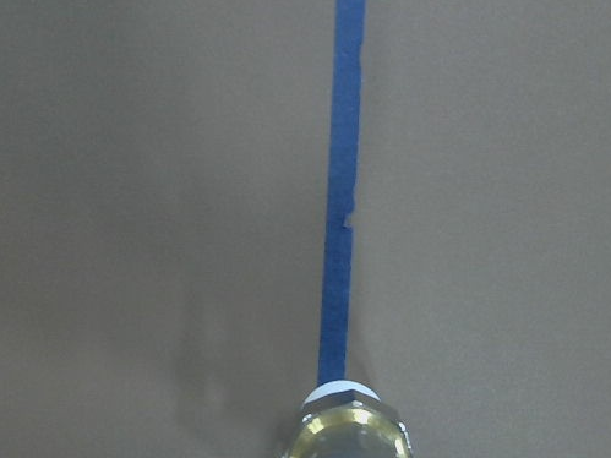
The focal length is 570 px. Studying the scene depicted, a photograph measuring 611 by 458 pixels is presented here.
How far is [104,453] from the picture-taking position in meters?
0.208

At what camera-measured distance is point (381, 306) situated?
0.674 ft

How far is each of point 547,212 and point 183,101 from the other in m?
0.135

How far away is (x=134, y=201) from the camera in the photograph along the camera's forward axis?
20.0 centimetres

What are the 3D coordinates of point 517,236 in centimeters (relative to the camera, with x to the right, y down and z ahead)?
(7.7, 0.3, 20.4)

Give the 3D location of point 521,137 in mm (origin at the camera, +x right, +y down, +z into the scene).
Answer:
(76, -32, 201)

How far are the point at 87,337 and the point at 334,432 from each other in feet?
0.311

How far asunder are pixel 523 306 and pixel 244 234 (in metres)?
0.105

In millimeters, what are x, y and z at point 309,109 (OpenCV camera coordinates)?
(1, -41, 198)

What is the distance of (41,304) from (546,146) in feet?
0.617

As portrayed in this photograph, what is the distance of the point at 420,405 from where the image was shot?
0.687 feet

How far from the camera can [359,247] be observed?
0.203 meters

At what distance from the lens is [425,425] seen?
0.210 m

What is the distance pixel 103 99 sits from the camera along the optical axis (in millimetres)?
196

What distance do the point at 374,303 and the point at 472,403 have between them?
54mm

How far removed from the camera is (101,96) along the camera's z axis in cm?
19.6

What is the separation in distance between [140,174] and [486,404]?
151mm

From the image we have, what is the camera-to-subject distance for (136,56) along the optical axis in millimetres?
195
